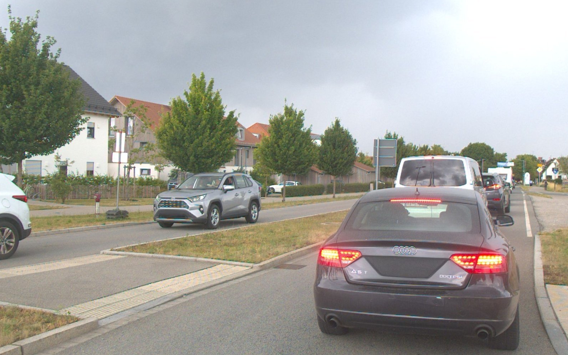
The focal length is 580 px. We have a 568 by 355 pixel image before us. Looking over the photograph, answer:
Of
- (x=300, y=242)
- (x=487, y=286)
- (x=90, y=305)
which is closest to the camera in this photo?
(x=487, y=286)

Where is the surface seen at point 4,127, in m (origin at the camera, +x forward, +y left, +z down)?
(18.62, 9.09, -1.56)

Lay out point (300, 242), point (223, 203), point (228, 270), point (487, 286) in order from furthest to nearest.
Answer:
point (223, 203) → point (300, 242) → point (228, 270) → point (487, 286)

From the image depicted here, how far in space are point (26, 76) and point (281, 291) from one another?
15303 mm

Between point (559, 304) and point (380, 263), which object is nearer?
point (380, 263)

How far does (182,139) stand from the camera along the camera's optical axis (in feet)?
98.4

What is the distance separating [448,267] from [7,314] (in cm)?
450

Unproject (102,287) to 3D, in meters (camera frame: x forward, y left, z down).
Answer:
(7.82, 2.47, 1.43)

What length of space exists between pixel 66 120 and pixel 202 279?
1343 centimetres

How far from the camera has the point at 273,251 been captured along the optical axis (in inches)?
442

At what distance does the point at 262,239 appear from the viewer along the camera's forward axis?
1337cm

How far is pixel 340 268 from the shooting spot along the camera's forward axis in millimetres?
4758

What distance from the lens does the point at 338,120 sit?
5350cm

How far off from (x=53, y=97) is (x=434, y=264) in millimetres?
17819

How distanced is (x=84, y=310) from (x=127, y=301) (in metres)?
0.62

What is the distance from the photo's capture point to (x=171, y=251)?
11135 millimetres

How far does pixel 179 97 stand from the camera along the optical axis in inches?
1195

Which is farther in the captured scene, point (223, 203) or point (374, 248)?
point (223, 203)

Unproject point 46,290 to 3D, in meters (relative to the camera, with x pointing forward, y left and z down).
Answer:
(7.56, 3.14, 1.42)

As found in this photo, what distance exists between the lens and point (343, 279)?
4.78 metres

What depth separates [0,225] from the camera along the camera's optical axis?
10452 millimetres

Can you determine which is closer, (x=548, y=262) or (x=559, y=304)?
(x=559, y=304)

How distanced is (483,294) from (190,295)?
429cm
